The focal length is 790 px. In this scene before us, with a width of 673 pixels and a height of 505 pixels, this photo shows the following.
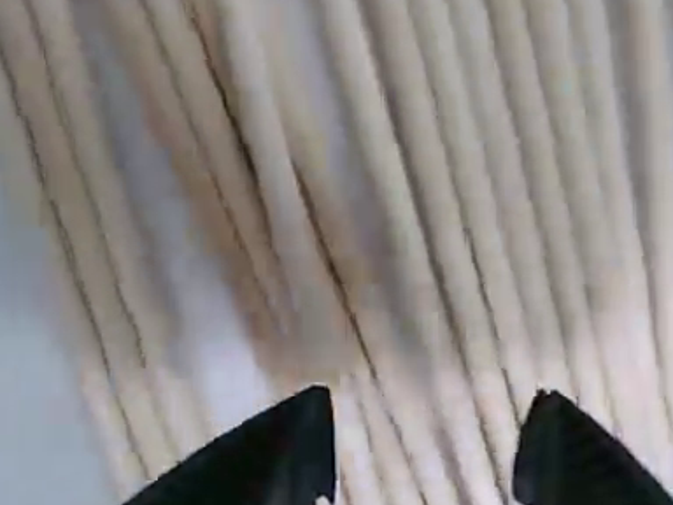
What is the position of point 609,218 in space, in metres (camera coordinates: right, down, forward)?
(0.047, -0.006, 0.139)

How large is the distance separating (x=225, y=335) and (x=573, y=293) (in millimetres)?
62

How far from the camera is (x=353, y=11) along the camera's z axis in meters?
0.12

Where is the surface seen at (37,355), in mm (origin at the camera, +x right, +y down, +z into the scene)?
(-47, 16, 126)

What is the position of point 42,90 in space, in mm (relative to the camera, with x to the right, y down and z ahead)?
(-42, -23, 115)

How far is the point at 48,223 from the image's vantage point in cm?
12.2

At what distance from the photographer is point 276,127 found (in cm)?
12.3

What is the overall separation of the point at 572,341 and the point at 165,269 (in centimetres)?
7.4

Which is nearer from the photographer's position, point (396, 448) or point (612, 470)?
point (612, 470)

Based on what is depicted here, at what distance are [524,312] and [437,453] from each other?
0.03m

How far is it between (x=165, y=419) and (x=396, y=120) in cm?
6.2

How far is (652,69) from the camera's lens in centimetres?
13.1

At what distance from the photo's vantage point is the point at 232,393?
0.436 feet

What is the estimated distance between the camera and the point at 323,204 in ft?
0.42

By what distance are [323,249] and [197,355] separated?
2.7 cm

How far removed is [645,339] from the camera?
5.78 inches

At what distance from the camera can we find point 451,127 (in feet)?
0.42

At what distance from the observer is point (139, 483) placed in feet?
0.46

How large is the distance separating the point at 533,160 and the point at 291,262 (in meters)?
0.04
